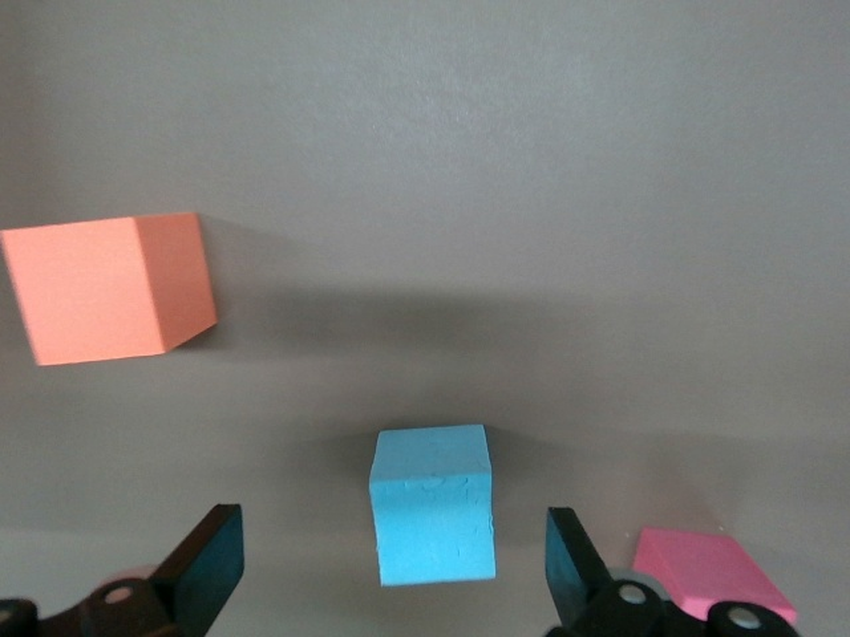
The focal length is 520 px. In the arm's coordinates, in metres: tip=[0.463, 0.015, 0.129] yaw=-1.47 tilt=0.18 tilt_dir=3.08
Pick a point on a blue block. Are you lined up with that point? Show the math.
Blue block: at (432, 477)
Spot straight below the gripper: (417, 370)
Gap right in the picture ≈ 0.009 m
Gap up in the picture ≈ -0.033 m
Picture right, in the arm's axes = (cos(yaw), sin(yaw)) = (cos(-1.47), sin(-1.47)) = (0.101, -0.995)
Picture up, in the arm's axes = (-sin(yaw), cos(yaw)) = (0.995, 0.101)
Move = gap right * picture right + gap up * picture up = 0.009 * (0.101, -0.995) + (-0.033) * (0.995, 0.101) = (-0.032, -0.012) m
Target = tip + move = (0.463, 0.015) + (-0.032, -0.012) = (0.431, 0.003) m
Distance to move = sqrt((-0.032)^2 + (-0.012)^2) = 0.034 m
Lined up (within 0.02 m)? 0.034 >= 0.02, so no
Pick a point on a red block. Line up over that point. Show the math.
Red block: at (704, 569)
Spot straight below the gripper: (417, 370)
Gap right in the picture ≈ 0.160 m
Gap up in the picture ≈ -0.109 m
Picture right, in the arm's axes = (cos(yaw), sin(yaw)) = (cos(-1.47), sin(-1.47)) = (0.101, -0.995)
Picture up, in the arm's axes = (-sin(yaw), cos(yaw)) = (0.995, 0.101)
Move = gap right * picture right + gap up * picture up = 0.160 * (0.101, -0.995) + (-0.109) * (0.995, 0.101) = (-0.092, -0.170) m
Target = tip + move = (0.463, 0.015) + (-0.092, -0.170) = (0.371, -0.155) m
Distance to move = sqrt((-0.092)^2 + (-0.170)^2) = 0.193 m
Lined up before the move (within 0.02 m)? 0.193 >= 0.02, so no
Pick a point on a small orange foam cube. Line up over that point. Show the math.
Small orange foam cube: at (108, 288)
Spot straight below the gripper: (417, 370)
Gap right in the picture ≈ -0.131 m
Gap up in the picture ≈ 0.063 m
Picture right, in the arm's axes = (cos(yaw), sin(yaw)) = (cos(-1.47), sin(-1.47)) = (0.101, -0.995)
Picture up, in the arm's axes = (-sin(yaw), cos(yaw)) = (0.995, 0.101)
Move = gap right * picture right + gap up * picture up = -0.131 * (0.101, -0.995) + 0.063 * (0.995, 0.101) = (0.049, 0.137) m
Target = tip + move = (0.463, 0.015) + (0.049, 0.137) = (0.512, 0.152) m
Distance to move = sqrt(0.049^2 + 0.137^2) = 0.145 m
Lined up before the move (within 0.02 m)? 0.145 >= 0.02, so no
